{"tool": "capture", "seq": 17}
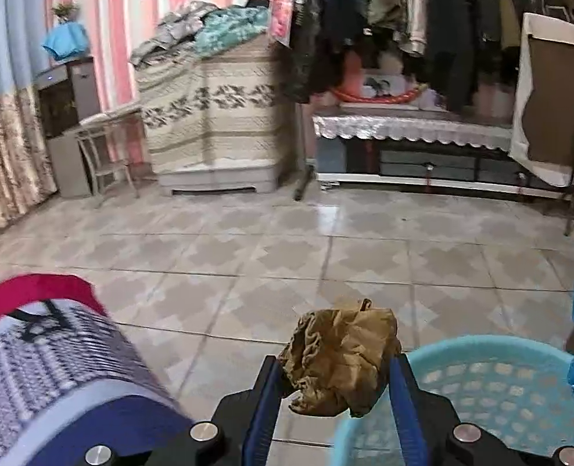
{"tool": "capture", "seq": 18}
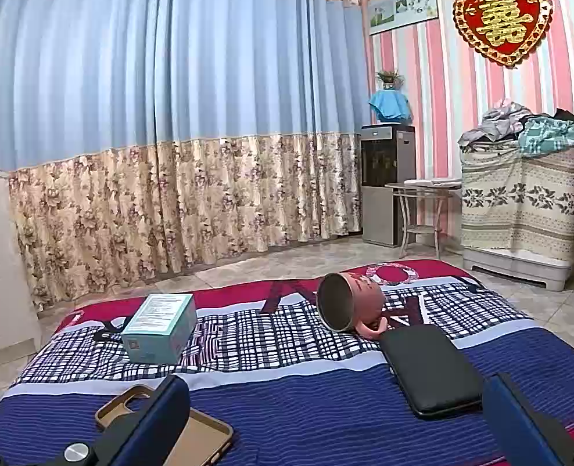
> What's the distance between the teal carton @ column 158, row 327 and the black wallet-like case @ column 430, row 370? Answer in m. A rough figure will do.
0.3
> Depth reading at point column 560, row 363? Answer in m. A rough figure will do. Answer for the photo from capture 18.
0.3
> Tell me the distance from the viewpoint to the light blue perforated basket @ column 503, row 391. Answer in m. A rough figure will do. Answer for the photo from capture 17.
0.3
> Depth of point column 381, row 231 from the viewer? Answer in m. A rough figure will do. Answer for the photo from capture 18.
3.0
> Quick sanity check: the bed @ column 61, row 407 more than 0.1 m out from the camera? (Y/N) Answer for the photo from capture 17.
Y.
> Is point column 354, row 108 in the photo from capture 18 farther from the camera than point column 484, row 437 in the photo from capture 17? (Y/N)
Y.
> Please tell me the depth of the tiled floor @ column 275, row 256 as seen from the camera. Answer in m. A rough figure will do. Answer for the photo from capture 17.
1.4
